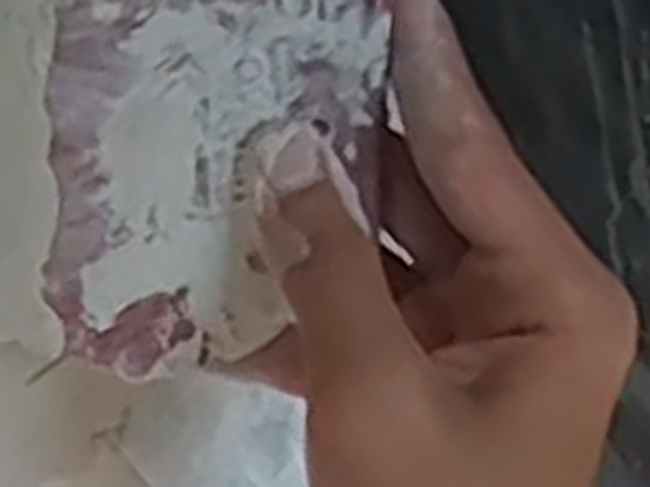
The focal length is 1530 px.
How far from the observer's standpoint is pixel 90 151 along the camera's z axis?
0.30 m

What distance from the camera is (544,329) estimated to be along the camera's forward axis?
293 millimetres

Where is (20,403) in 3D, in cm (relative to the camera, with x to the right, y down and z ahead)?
(-7.2, 3.8, 35.7)

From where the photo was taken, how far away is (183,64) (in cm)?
29.4

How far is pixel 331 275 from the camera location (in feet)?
0.96

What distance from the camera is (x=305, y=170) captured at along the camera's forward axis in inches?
11.76

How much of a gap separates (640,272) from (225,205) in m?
0.30

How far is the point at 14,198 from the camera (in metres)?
0.30

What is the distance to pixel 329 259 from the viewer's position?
292 millimetres

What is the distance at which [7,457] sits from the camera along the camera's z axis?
1.176 feet

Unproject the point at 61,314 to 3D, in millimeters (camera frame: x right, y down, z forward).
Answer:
(-54, 15, 313)

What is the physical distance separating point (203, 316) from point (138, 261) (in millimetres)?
18

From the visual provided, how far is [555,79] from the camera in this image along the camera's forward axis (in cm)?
55.8

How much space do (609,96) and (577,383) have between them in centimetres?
25.8

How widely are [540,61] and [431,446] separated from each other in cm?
30.5

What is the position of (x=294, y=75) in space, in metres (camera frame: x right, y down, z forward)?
(-0.006, -0.033, 0.299)
